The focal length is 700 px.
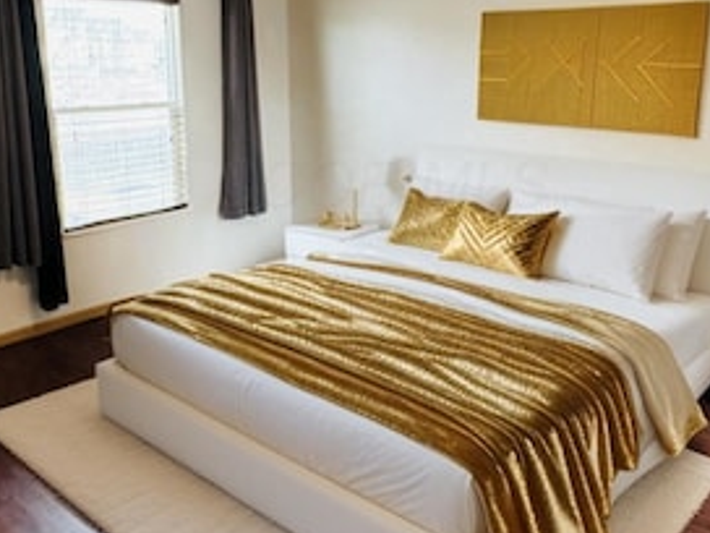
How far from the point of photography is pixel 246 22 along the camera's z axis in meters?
4.58

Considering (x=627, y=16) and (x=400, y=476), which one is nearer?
(x=400, y=476)

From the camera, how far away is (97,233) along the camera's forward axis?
14.2 ft

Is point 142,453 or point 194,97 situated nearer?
point 142,453

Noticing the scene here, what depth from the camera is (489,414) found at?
7.10 feet

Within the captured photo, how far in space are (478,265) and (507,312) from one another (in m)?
0.60

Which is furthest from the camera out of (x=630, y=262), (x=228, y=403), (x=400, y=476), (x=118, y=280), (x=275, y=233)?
(x=275, y=233)

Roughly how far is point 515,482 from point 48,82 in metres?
3.30

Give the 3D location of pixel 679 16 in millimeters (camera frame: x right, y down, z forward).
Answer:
(1586, -1222, 3212)

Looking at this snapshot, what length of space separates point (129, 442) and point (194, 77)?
8.10 feet

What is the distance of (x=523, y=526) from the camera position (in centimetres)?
208

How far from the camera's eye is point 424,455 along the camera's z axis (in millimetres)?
2062

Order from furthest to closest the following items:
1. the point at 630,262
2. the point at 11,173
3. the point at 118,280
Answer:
the point at 118,280 > the point at 11,173 > the point at 630,262

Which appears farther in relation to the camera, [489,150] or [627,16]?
[489,150]

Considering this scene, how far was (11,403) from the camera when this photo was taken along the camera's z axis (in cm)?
343

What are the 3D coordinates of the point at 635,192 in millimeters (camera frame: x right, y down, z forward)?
(1425, -393, 3455)

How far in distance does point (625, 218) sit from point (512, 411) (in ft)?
4.85

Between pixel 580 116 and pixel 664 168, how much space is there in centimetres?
52

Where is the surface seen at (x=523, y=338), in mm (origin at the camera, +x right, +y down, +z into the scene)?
(630, 248, 2615)

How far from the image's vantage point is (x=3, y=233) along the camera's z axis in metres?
3.82

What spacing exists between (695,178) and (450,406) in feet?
6.35

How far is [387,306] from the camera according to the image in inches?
115

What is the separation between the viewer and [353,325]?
2777 mm
